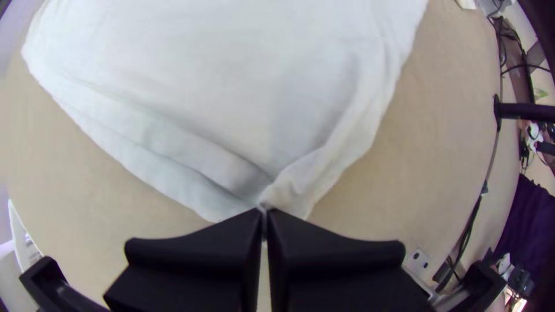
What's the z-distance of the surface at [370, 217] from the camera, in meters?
0.136 meters.

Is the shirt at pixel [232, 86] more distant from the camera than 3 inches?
Yes.

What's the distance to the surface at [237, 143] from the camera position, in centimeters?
12.0 centimeters.

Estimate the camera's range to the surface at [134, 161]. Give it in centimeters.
11.6 centimeters.

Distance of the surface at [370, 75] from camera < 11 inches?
Yes.

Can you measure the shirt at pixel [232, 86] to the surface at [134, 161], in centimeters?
8.3 centimeters.

